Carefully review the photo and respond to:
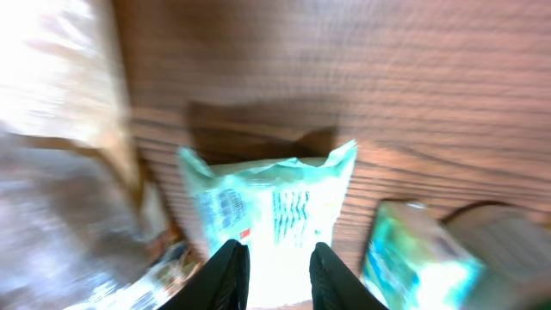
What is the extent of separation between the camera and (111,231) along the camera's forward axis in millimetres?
137

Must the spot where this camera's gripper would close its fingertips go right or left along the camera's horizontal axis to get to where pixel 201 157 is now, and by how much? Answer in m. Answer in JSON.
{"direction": "left", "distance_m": 0.038}

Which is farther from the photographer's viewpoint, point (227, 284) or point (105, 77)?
point (105, 77)

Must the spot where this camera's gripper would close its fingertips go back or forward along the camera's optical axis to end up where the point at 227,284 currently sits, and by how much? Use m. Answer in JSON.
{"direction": "back", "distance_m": 0.019}

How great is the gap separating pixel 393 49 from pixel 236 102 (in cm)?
7.6

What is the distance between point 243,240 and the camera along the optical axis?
0.458ft

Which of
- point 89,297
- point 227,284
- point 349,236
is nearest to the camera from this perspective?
point 227,284

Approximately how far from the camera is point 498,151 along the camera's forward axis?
0.521ft

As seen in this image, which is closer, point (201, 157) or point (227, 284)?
point (227, 284)

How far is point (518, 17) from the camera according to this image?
12.3cm

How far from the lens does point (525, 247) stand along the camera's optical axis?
0.475ft

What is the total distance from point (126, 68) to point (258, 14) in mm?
62

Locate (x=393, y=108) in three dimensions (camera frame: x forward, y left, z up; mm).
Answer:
(141, -59, 24)

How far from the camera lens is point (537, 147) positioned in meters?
0.159

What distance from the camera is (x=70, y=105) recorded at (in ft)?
0.391

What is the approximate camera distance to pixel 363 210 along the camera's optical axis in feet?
0.567

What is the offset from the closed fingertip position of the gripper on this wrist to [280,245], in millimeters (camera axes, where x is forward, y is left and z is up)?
(49, -3, -13)

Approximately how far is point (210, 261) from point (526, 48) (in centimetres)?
16.6

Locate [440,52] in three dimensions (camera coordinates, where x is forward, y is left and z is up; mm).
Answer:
(128, -76, 48)

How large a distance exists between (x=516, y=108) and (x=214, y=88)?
156mm

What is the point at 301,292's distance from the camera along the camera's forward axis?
17.2 cm

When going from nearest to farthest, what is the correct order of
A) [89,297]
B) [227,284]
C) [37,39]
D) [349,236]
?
[227,284] < [37,39] < [89,297] < [349,236]

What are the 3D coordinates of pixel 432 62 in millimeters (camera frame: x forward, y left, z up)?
(130, -73, 44)

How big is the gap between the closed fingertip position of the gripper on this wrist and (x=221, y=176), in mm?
41

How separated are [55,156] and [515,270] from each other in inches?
8.87

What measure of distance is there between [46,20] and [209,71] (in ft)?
0.212

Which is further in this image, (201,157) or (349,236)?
(349,236)
